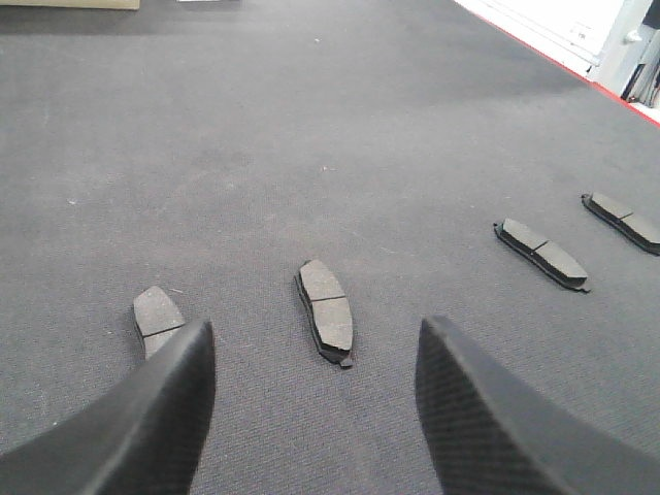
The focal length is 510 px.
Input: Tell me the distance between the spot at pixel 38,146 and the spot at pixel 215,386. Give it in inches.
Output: My estimate is 21.3in.
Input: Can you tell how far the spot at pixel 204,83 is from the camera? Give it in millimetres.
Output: It's 742mm away.
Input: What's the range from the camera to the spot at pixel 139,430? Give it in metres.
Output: Its depth is about 0.077m.
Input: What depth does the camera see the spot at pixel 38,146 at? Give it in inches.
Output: It's about 22.3in away.
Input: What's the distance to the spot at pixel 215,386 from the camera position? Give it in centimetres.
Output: The spot at pixel 215,386 sits about 12.3cm away.
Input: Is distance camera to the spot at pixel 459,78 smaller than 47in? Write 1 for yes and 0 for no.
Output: 1
